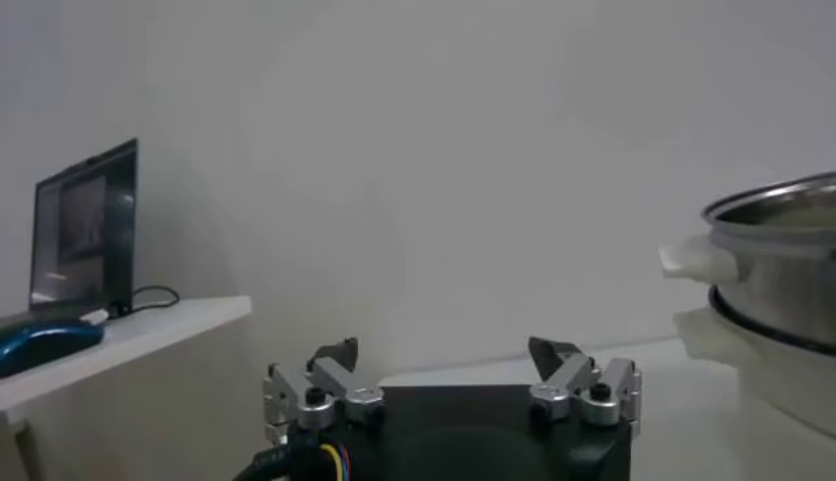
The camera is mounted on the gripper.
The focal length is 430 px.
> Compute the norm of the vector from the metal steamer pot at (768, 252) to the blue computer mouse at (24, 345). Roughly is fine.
55cm.
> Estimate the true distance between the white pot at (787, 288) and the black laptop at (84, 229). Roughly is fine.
89cm.
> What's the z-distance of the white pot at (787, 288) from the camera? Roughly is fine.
25cm.
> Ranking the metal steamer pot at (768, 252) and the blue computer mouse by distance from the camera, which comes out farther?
The blue computer mouse.
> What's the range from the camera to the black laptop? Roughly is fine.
70cm.
